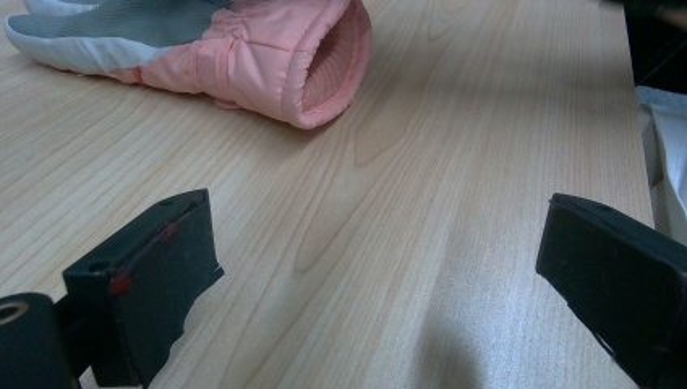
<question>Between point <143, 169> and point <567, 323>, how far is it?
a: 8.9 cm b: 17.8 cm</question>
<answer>b</answer>
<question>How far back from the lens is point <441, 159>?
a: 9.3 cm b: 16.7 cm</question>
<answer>b</answer>
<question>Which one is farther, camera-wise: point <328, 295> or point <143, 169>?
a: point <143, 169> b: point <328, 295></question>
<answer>a</answer>
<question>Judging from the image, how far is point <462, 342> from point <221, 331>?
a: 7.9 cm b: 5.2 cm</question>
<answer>a</answer>
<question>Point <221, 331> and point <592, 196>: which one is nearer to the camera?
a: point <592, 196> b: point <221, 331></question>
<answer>b</answer>
